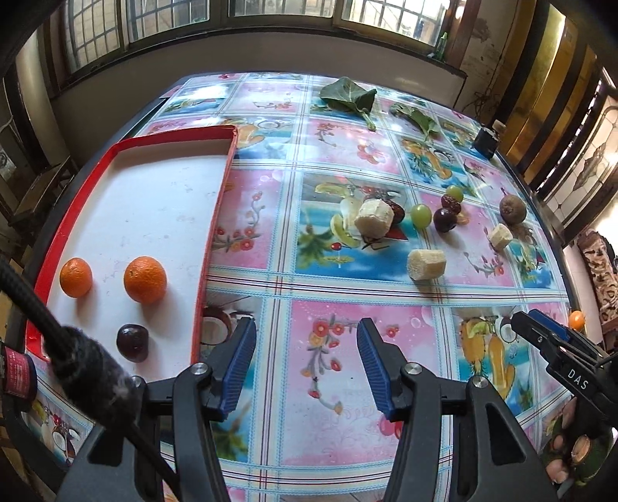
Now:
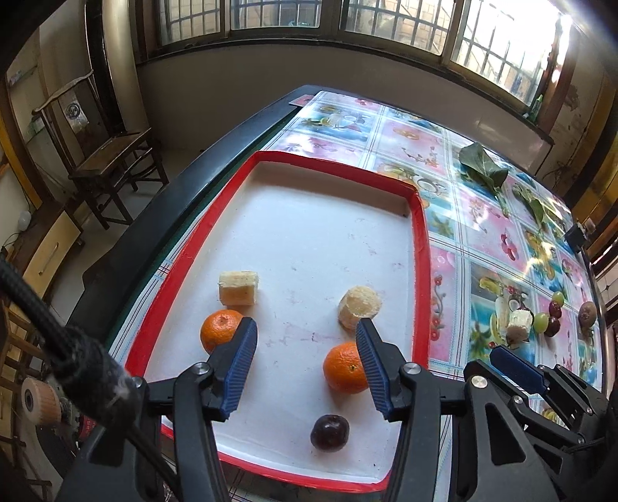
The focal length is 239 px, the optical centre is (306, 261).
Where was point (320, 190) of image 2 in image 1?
[159, 157]
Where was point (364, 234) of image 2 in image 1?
[185, 179]
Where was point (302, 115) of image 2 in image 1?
[166, 104]
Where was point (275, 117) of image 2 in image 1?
[145, 113]
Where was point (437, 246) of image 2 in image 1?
[261, 168]
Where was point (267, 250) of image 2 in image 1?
[112, 214]
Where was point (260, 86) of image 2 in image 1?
[161, 89]
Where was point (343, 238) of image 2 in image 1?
[167, 187]
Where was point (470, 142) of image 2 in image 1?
[336, 79]
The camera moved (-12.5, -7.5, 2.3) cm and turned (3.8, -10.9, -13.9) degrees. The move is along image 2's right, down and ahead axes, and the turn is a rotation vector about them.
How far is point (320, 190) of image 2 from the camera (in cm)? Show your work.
Match in image 1: (159, 157)
Lens distortion: too large to triangulate
Depth ≈ 26.8 cm
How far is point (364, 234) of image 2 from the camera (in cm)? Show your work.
Match in image 1: (185, 179)
Lens distortion: too large to triangulate
Depth ≈ 23.7 cm
